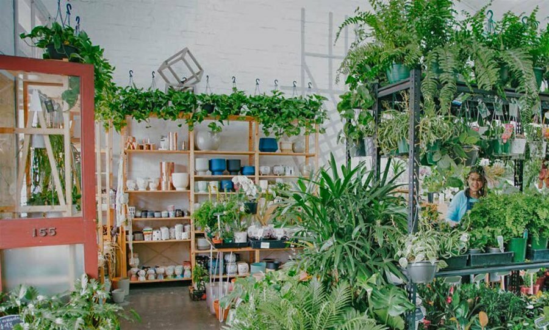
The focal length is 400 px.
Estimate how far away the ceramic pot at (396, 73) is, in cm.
225.4
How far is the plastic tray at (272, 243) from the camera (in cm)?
374.8
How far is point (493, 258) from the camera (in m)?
2.26
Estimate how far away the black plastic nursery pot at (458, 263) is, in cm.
219.7
